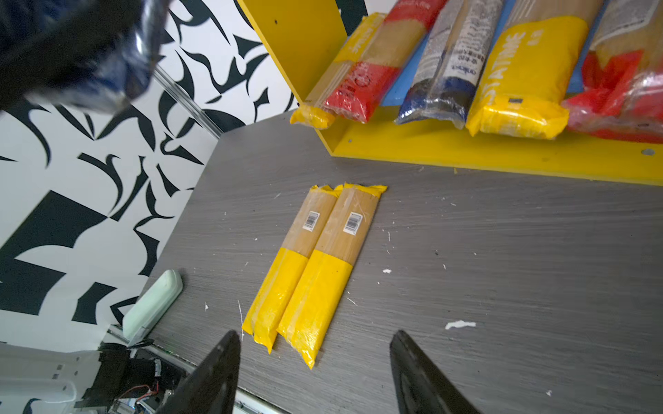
Q: In a straight line, is the yellow-ended bag seen at column 270, row 302 within 700 millimetres of where the gripper's fingertips are?
A: yep
Q: What is the camera-frame offset (left/right, up/down, forward/back) of the yellow-ended bag seen at column 270, row 302 relative to the spaghetti bag seen at column 316, row 296? (Unit: millimetres)
A: left 84, down 23, forward 37
